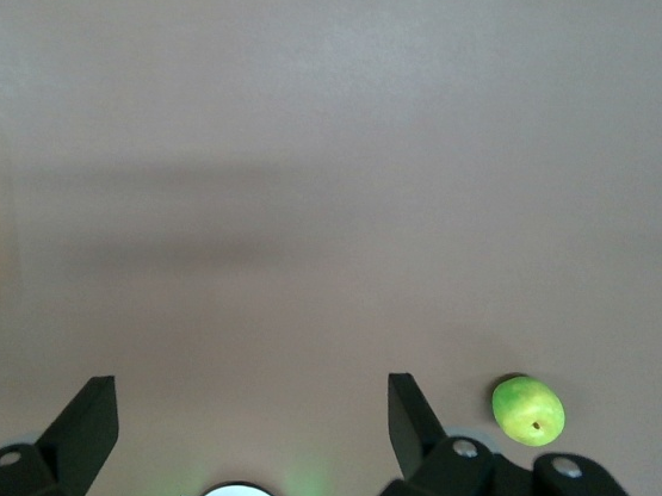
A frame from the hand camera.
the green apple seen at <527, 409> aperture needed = 8 centimetres
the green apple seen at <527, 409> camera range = 57 centimetres
